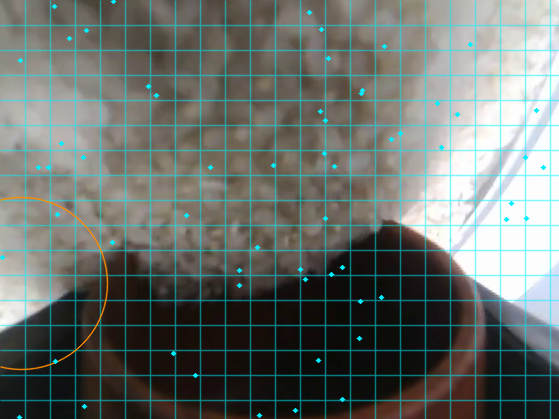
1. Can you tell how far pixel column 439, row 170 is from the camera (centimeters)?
12.6 centimeters
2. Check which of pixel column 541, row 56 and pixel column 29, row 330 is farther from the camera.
pixel column 541, row 56
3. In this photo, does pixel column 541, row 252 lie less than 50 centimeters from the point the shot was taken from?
yes
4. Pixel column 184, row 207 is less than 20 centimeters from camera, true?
yes
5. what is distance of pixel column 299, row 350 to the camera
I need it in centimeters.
12.4 centimeters
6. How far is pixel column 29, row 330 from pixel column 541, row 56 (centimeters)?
12.9 centimeters
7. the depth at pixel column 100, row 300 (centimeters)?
8.6 centimeters
